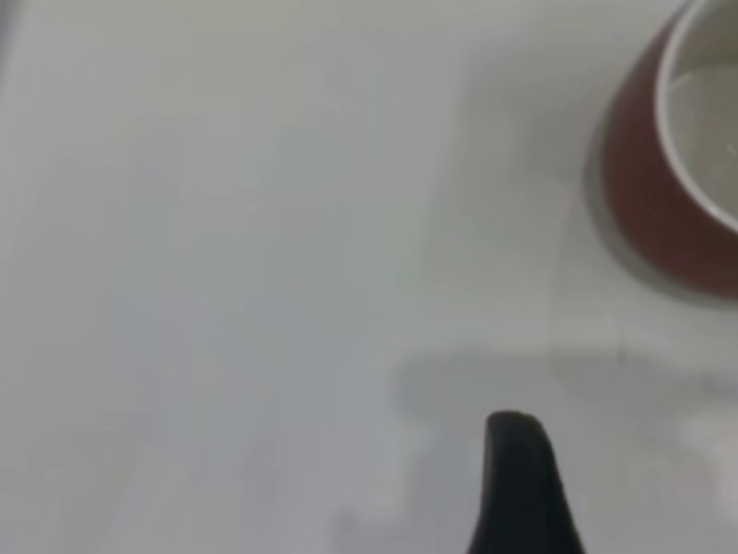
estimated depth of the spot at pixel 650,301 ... 0.326 metres.
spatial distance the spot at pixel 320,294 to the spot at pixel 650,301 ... 0.131 metres.
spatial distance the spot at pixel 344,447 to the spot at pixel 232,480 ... 0.049 metres.
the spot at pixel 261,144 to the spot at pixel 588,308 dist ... 0.153 metres.
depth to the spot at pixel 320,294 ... 0.352 metres.
